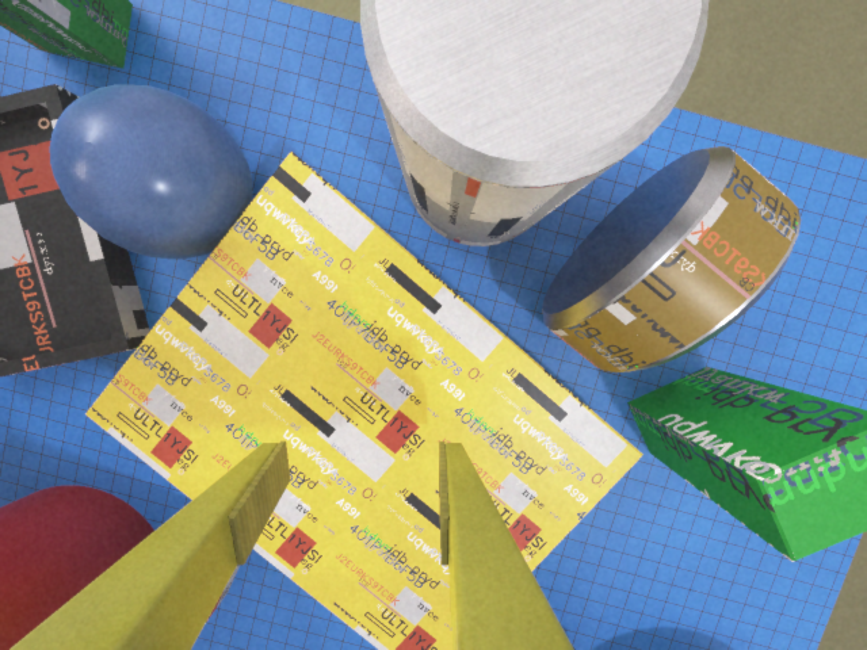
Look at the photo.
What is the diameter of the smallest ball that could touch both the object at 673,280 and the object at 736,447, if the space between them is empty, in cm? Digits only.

3.8

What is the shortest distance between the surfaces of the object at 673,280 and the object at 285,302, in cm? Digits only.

1.4

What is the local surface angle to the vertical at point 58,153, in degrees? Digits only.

63

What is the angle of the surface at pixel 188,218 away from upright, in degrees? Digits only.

28

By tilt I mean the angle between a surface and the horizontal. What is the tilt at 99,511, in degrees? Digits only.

87

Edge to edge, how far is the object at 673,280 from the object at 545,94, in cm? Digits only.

2.4

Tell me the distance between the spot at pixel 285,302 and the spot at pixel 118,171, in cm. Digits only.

6.8

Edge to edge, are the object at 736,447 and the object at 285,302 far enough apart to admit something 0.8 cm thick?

Yes

